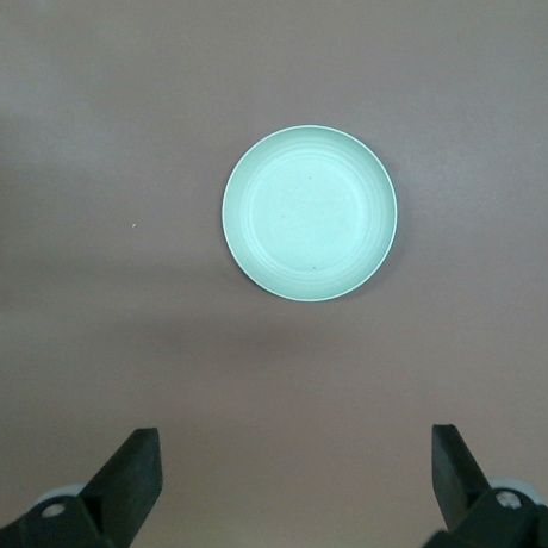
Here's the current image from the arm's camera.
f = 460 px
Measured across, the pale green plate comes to 8.8 inches.
